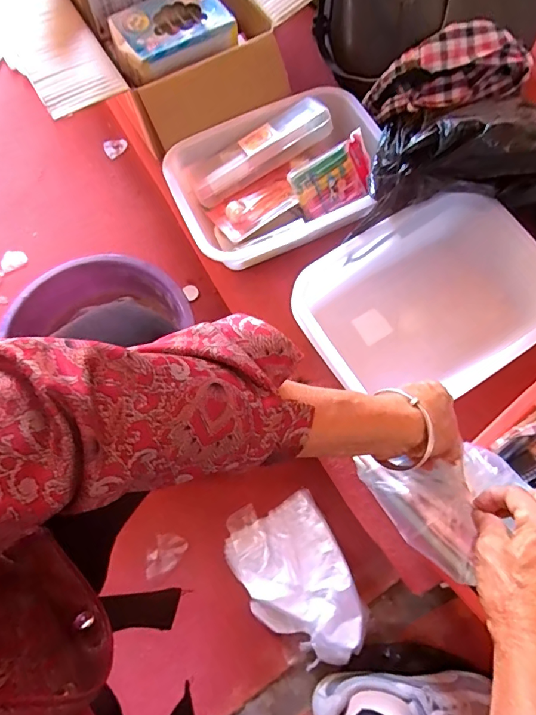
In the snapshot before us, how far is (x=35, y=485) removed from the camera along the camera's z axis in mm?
196

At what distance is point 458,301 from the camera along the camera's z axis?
610 mm

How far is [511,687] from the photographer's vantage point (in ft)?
0.840

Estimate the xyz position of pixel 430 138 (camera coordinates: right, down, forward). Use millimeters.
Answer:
(179, -240, 501)

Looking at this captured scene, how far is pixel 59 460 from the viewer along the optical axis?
0.202 meters

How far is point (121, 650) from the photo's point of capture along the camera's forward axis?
63.0 cm

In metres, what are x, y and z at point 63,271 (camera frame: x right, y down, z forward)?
(-0.327, -0.138, 0.729)

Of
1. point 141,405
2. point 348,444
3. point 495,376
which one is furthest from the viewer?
point 495,376

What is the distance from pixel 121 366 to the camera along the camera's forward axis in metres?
0.231

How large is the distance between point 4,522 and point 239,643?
558 millimetres

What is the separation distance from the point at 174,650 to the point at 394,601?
1.023 ft

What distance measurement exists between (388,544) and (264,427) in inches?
13.41

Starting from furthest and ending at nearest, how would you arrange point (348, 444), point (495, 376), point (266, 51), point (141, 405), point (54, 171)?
point (54, 171) → point (266, 51) → point (495, 376) → point (348, 444) → point (141, 405)

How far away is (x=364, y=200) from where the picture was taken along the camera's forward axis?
23.33 inches

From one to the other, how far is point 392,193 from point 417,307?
0.509 ft

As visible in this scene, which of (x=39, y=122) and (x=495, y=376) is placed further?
(x=39, y=122)

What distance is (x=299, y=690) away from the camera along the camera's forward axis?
606mm

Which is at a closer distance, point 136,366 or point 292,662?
point 136,366

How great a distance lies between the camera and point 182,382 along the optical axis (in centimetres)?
24.5

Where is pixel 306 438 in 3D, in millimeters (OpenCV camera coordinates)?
(24, 51, 290)

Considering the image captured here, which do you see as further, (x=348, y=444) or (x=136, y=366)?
(x=348, y=444)

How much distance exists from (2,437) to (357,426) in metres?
0.208

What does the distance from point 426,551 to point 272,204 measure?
467mm
